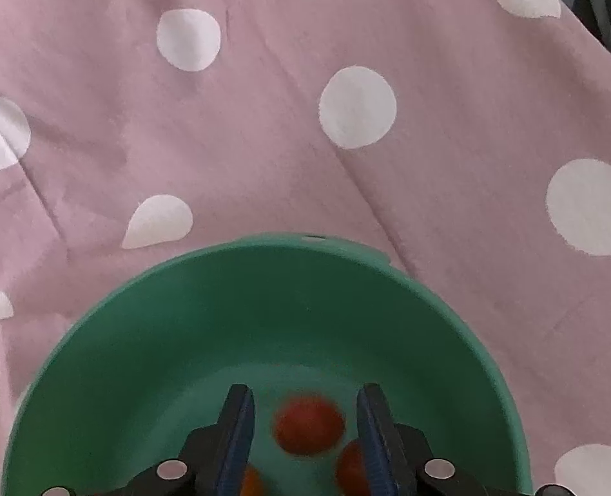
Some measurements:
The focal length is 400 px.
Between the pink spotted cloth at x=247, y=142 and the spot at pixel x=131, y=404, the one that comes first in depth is the spot at pixel x=131, y=404.
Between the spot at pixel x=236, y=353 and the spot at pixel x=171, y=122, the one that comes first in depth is the spot at pixel x=236, y=353.
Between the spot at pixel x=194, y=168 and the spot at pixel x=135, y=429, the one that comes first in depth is the spot at pixel x=135, y=429.
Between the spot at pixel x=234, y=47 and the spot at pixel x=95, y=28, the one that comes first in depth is the spot at pixel x=95, y=28.
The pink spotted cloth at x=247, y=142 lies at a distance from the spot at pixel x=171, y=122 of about 8 centimetres.
